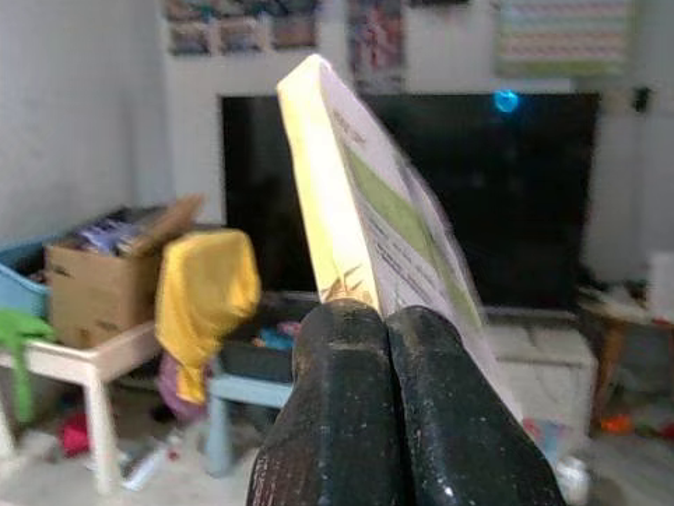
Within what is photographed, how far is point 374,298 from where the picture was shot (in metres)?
0.103

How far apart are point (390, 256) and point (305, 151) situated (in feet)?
0.107

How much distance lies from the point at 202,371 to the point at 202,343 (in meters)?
0.075

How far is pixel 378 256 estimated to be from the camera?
113mm

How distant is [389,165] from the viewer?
15.2 centimetres

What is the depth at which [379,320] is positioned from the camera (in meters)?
0.092

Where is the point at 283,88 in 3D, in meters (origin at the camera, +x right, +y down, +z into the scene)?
(-0.014, -0.042, 0.147)

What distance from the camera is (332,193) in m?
0.121

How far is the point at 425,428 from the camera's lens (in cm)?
6.3

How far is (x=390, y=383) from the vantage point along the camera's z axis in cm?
7.5

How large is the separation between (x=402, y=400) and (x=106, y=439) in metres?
1.495

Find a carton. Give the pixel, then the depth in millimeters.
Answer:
(368, 203), 124 millimeters

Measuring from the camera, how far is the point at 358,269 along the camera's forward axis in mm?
109

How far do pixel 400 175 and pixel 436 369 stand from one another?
94 mm

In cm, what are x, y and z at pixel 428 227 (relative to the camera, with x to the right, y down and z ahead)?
(2.6, -0.7, 16.0)
